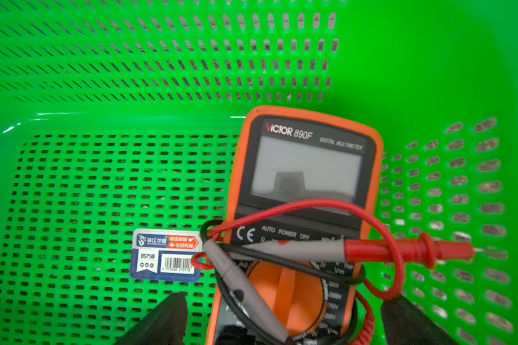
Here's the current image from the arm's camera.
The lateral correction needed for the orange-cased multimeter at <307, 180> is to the right.
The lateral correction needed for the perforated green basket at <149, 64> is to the left.
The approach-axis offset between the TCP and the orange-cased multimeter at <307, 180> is 3.9 centimetres.
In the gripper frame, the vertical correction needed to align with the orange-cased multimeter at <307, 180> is 4.1 centimetres up.
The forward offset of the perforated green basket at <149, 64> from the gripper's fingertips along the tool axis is 8.2 centimetres.
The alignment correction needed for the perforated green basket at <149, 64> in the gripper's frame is 8.3 centimetres to the left and 9.3 centimetres up.
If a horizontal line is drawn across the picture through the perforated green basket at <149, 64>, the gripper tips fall below it.
